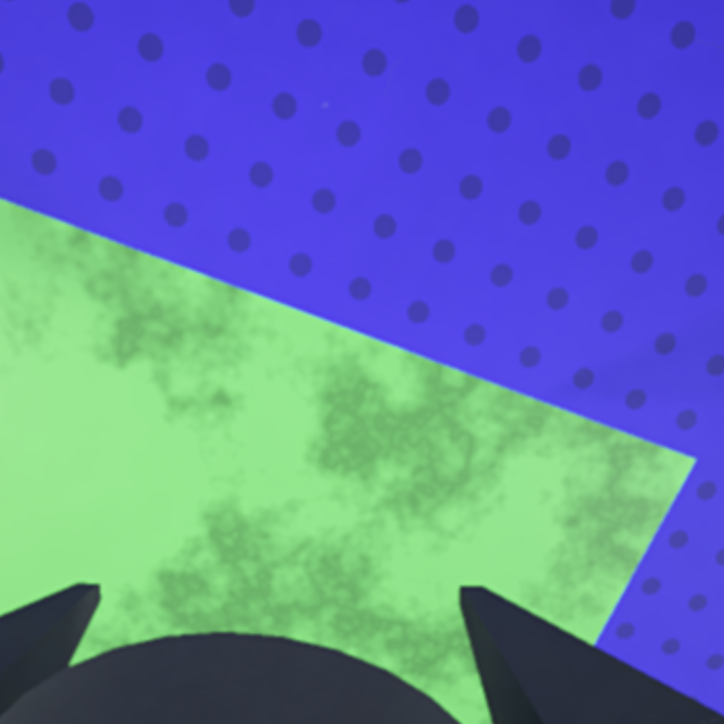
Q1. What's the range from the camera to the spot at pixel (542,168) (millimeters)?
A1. 205 mm

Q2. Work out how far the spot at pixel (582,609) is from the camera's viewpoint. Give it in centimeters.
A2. 23.4 cm

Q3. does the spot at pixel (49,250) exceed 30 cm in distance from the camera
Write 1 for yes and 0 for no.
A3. 0

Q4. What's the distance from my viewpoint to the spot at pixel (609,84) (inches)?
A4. 8.0 in

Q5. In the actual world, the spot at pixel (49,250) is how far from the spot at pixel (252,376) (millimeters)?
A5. 80 mm

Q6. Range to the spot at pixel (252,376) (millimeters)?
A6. 206 mm

